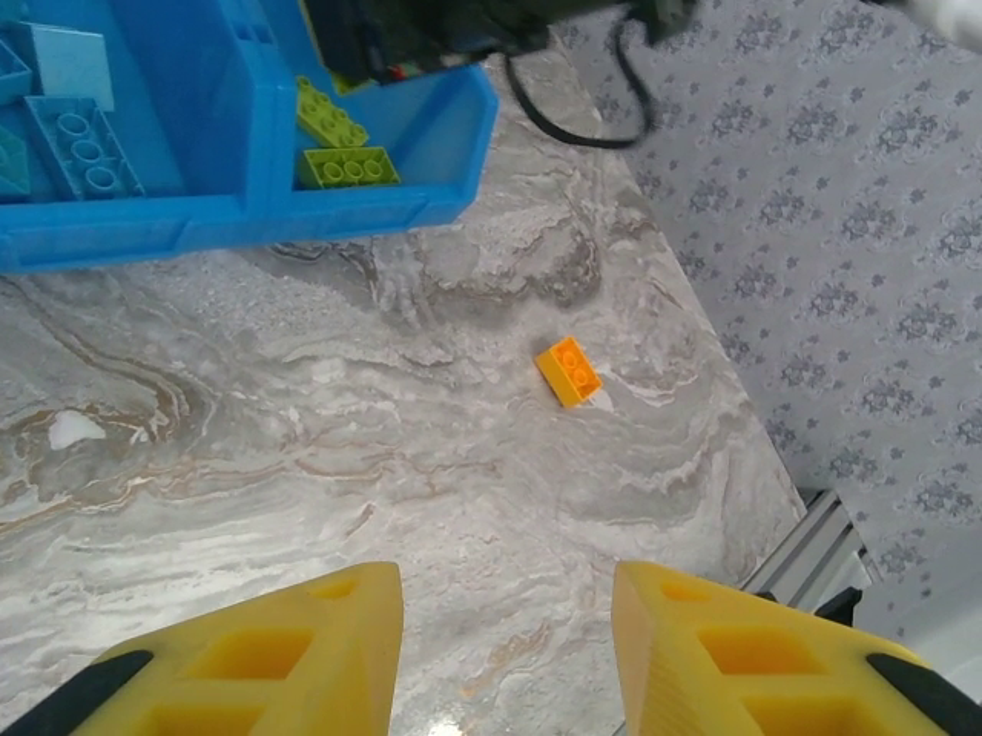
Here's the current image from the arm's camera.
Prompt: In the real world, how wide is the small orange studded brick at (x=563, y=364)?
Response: roughly 3.7 centimetres

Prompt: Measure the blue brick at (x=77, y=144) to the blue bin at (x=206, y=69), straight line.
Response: roughly 7.6 centimetres

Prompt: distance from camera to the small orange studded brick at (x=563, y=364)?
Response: roughly 46.3 centimetres

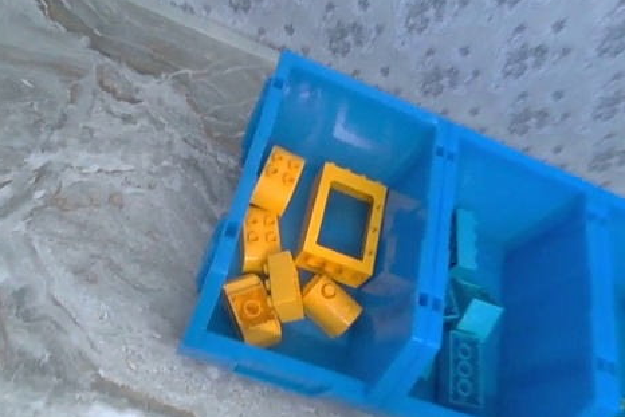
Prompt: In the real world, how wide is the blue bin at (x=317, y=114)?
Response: roughly 16.0 centimetres

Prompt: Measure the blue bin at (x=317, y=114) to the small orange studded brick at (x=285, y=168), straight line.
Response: roughly 5.3 centimetres

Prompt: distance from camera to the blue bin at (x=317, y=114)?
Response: roughly 45.1 centimetres

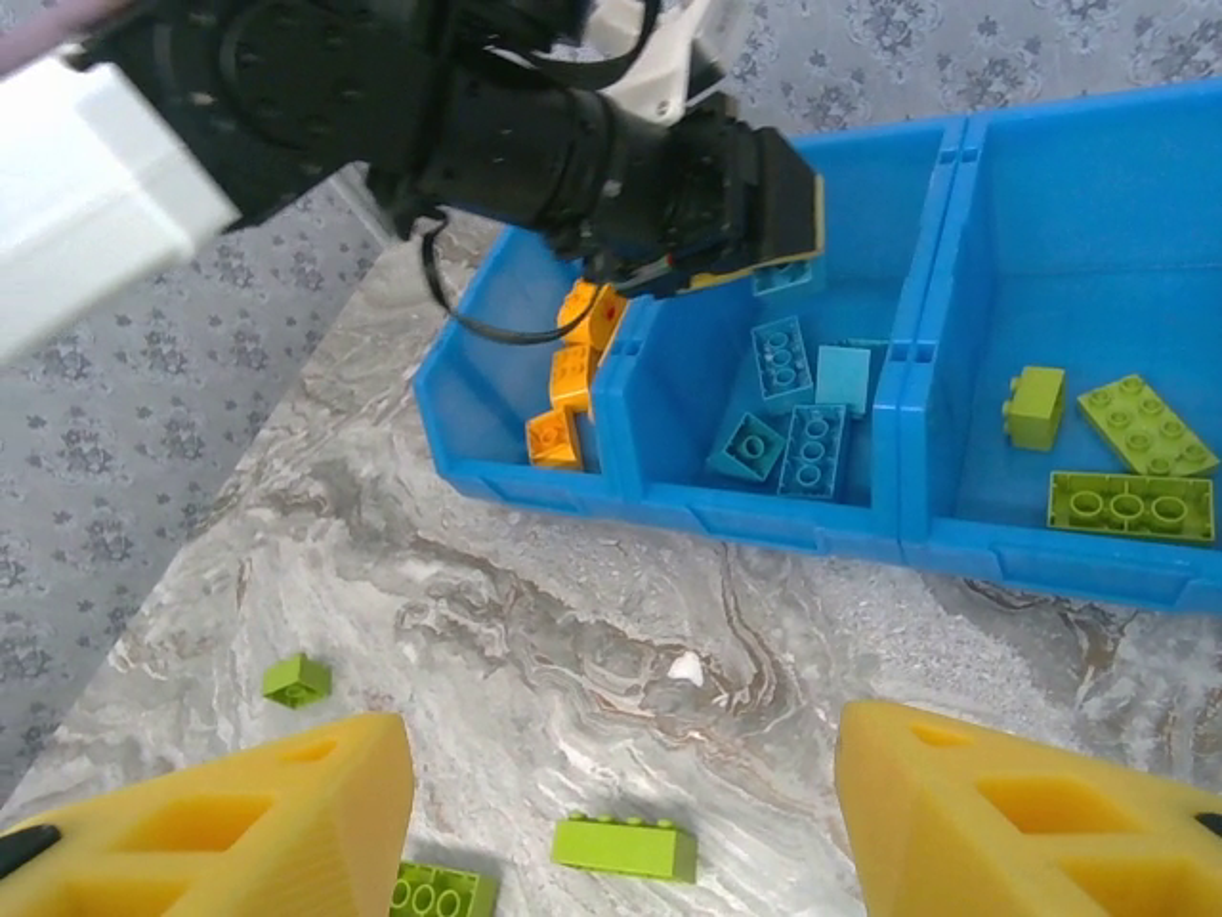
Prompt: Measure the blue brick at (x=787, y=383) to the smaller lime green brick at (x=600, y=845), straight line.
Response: roughly 28.1 centimetres

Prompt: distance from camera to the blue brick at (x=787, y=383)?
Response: roughly 46.5 centimetres

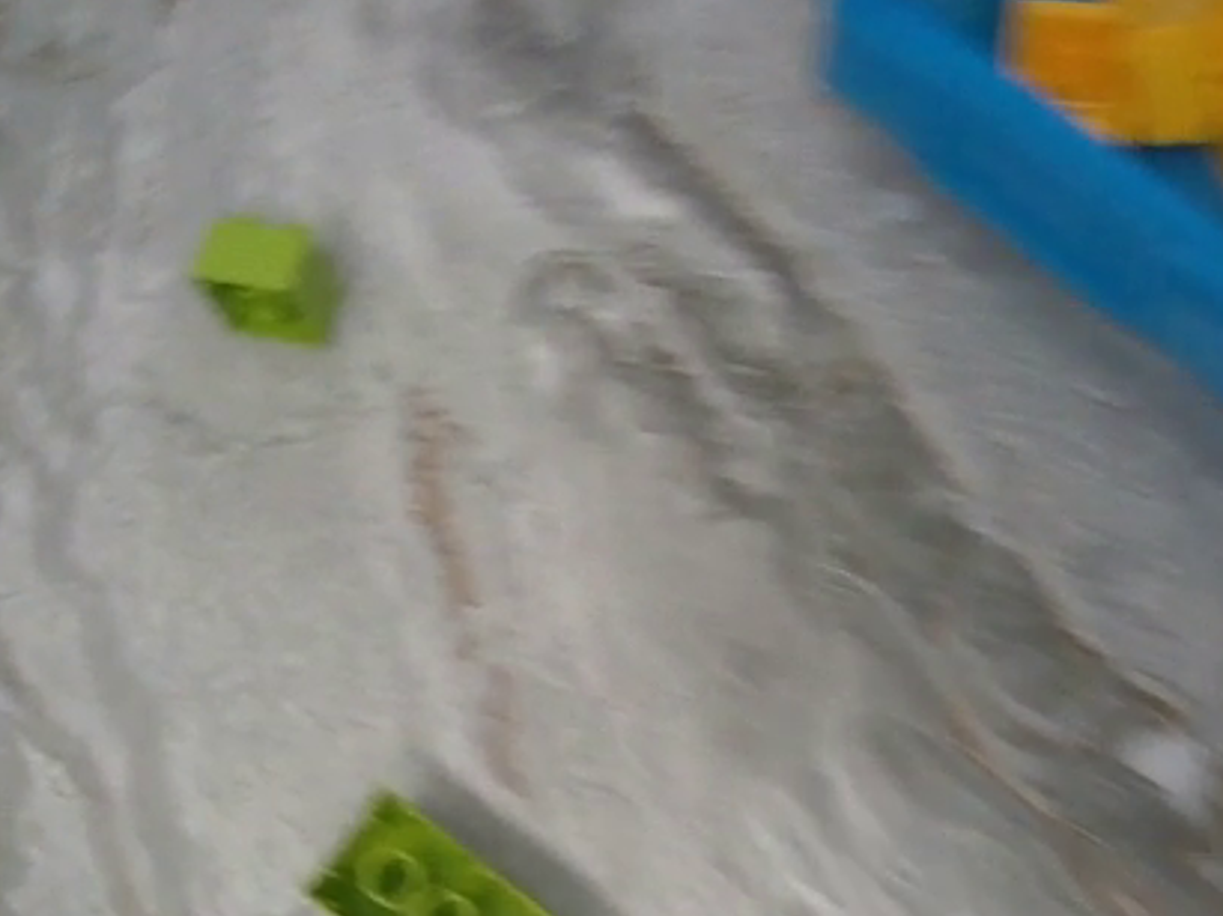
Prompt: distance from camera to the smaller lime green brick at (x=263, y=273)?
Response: roughly 32.3 centimetres

